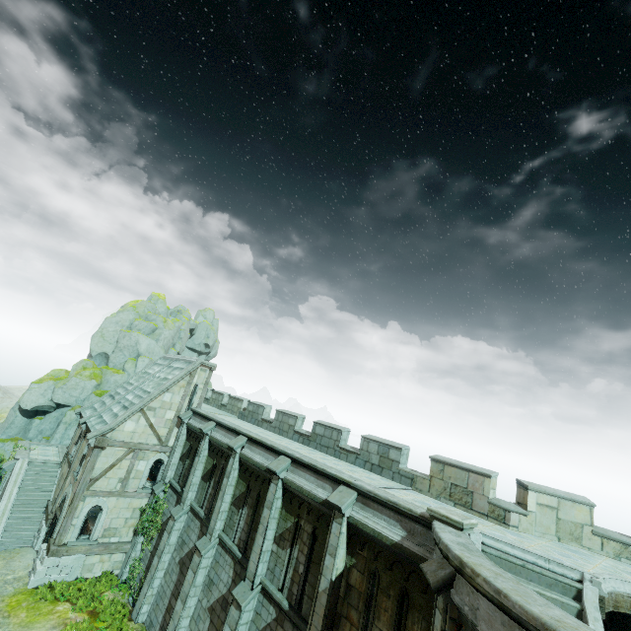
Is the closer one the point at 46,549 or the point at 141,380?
the point at 46,549

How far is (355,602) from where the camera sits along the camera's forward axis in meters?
9.30

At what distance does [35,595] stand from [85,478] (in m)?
5.14

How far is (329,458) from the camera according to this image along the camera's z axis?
49.9 ft

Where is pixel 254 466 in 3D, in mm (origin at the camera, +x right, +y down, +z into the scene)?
(-2814, 7023, 14641)

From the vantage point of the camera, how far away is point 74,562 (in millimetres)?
17234

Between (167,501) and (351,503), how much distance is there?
14995 mm

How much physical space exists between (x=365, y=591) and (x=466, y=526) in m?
3.81

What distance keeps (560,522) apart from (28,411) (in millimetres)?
40175

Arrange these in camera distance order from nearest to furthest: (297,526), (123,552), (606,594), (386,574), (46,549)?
(606,594) → (386,574) → (297,526) → (46,549) → (123,552)

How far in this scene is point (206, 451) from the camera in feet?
60.0

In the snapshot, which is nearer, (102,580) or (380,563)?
(380,563)

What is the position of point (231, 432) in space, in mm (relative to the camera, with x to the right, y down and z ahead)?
(-4617, 6399, 17281)

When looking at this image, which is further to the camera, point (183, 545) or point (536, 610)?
point (183, 545)

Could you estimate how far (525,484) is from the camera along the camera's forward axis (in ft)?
35.2

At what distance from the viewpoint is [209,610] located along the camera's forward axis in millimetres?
13141

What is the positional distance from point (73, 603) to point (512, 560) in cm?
2041

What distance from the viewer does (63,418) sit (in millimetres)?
28797

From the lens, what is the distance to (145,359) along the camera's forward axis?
34.0 metres

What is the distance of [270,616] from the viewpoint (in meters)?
11.1

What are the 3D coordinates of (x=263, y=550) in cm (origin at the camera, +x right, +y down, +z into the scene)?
(-199, 902, 1210)

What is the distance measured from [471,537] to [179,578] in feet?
48.1

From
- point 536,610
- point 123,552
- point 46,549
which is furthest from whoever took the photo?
point 123,552
